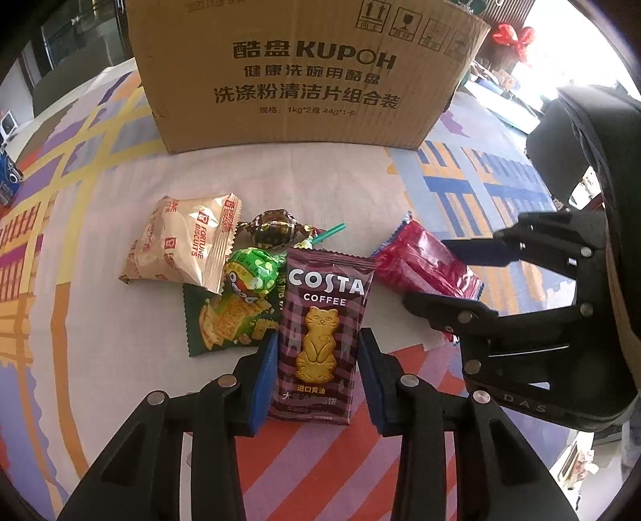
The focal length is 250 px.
Prompt: Depth estimate for the spot at (287, 213), please. I need it in mm.
Response: 142 mm

Prompt: Depth estimate for the spot at (462, 232), please. I need it in mm.
Response: 178 mm

Prompt: Depth estimate for the spot at (413, 340), please. I need it in mm.
Response: 141 mm

Prompt: Depth estimate for the spot at (343, 318), please. I need it in mm.
Response: 118 mm

Prompt: Depth estimate for the spot at (408, 245), please. I need it in mm.
Response: 143 mm

Prompt: Depth estimate for the spot at (135, 114), please. I need it in mm.
Response: 191 mm

Prompt: From this vantage point, how far off is the spot at (345, 421) in mm?
Response: 110 mm

